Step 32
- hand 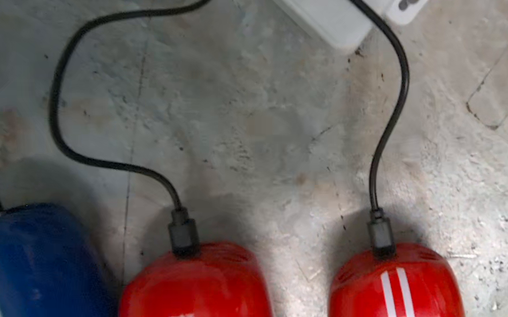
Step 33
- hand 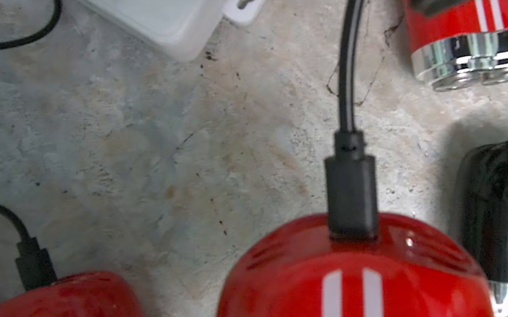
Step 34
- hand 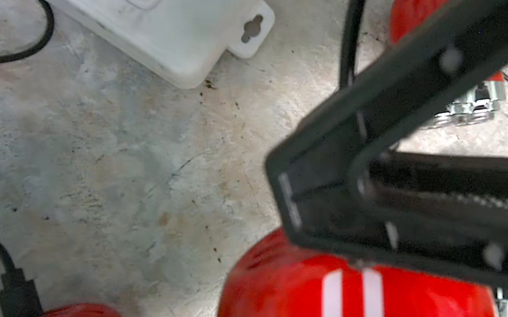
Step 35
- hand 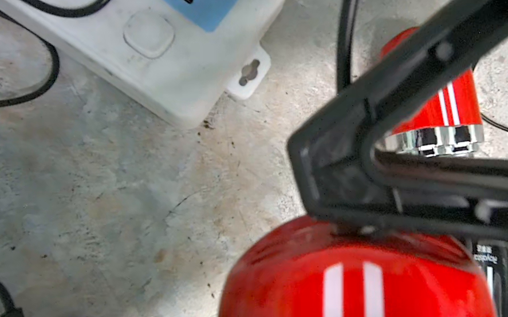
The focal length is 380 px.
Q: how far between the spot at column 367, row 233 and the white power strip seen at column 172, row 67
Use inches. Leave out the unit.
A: 4.5
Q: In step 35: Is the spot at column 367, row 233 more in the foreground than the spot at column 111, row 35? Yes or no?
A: Yes
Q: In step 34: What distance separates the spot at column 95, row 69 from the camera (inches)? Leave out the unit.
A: 7.1
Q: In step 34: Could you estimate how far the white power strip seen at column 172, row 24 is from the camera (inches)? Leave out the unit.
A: 6.0
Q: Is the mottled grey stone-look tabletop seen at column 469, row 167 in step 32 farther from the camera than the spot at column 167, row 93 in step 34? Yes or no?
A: No
